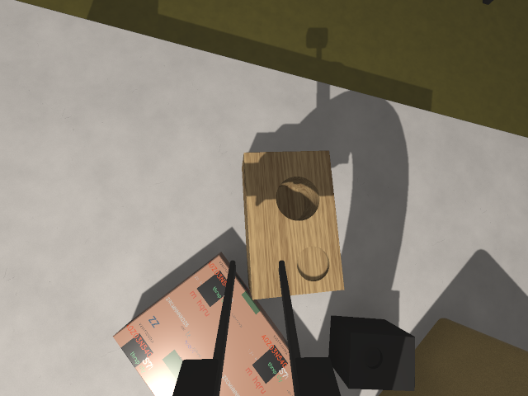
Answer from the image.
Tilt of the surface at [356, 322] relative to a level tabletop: 90 degrees
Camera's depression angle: 79 degrees
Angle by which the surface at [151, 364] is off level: 0 degrees
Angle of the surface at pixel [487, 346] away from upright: 0 degrees
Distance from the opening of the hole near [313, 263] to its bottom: 0.2 in
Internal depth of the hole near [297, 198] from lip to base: 1.9 in
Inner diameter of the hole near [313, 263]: 1.3 in
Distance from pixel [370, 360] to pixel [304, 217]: 6.2 in
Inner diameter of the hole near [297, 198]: 1.8 in
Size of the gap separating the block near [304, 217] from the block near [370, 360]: 1.8 in
